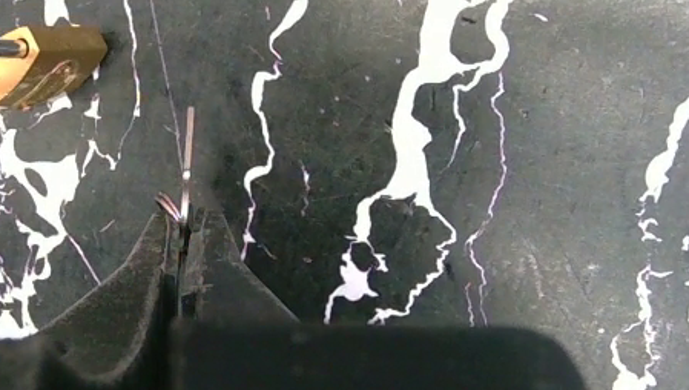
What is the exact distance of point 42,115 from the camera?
0.575 ft

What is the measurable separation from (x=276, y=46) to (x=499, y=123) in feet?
0.180

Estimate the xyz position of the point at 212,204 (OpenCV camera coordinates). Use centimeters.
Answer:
(-3.5, 0.3, 17.3)

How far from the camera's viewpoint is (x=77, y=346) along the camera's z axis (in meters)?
0.072

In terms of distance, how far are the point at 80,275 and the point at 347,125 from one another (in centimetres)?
8.8

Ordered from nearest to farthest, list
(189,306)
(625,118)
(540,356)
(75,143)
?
(540,356) → (189,306) → (625,118) → (75,143)

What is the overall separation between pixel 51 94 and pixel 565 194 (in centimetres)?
12.6

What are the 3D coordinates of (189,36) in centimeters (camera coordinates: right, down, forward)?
(-4.0, -4.1, 16.4)

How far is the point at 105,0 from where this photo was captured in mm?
166

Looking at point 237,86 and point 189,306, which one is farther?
point 237,86

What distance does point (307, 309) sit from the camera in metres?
0.175

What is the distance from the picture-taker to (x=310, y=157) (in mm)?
166

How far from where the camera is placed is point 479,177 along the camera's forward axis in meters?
0.161

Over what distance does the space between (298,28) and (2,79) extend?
2.82 inches

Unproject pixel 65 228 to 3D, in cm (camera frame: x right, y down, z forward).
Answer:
(-8.0, 1.0, 18.1)

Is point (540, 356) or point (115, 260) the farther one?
point (115, 260)

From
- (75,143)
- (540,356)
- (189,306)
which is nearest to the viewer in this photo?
(540,356)

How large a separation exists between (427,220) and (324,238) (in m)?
0.025

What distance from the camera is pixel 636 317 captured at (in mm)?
163

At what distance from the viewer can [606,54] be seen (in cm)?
15.2

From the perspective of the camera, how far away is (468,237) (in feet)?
0.540

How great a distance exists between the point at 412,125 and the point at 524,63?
0.091ft
